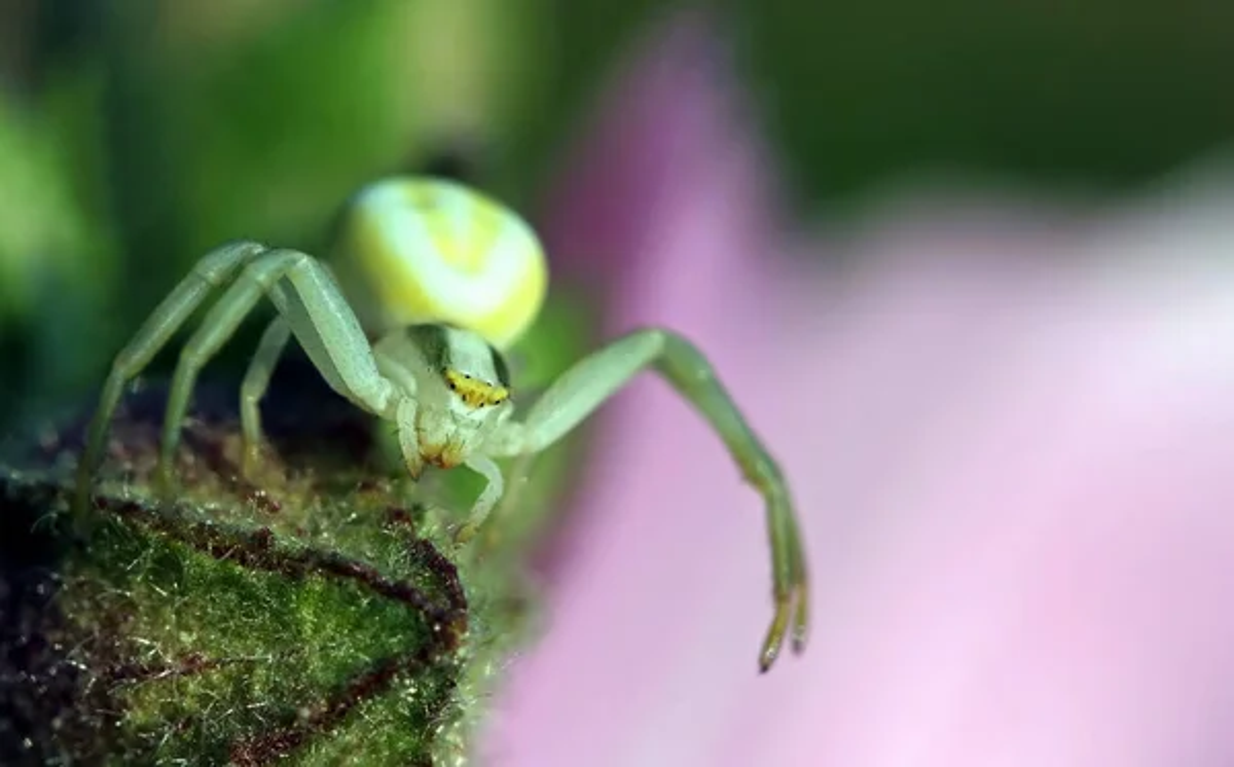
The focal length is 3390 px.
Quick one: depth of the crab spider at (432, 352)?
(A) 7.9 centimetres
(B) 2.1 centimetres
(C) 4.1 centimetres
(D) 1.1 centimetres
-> A
